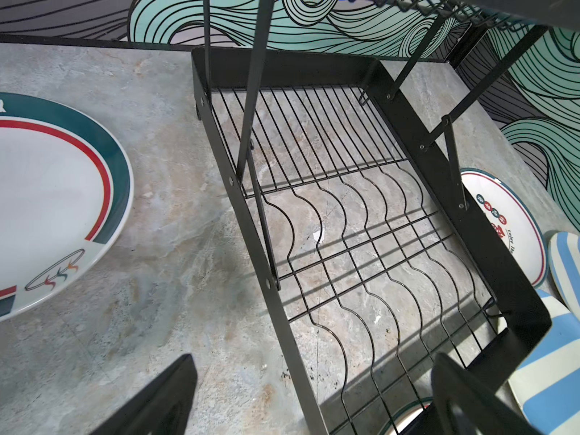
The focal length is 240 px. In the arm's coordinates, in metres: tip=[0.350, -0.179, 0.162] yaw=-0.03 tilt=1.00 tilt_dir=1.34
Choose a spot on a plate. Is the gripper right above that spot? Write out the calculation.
Plate: at (51, 173)
Where the gripper would land: (264, 362)
Offset right in the image: about -0.209 m
Offset up in the image: about 0.143 m
Image right, in the arm's axes = (cos(yaw), sin(yaw)) = (cos(-0.03), sin(-0.03)) = (1.000, -0.030)
Image up, in the arm's axes = (-sin(yaw), cos(yaw)) = (0.030, 1.000)
Move = offset right * image right + offset up * image up = -0.209 * (1.000, -0.030) + 0.143 * (0.030, 1.000) = (-0.205, 0.149) m
New position = tip + move = (0.350, -0.179) + (-0.205, 0.149) = (0.145, -0.030) m
Length of the move = sqrt((-0.205)^2 + 0.149^2) = 0.253 m
Lined up (within 0.02 m)? 0.253 >= 0.02, so no
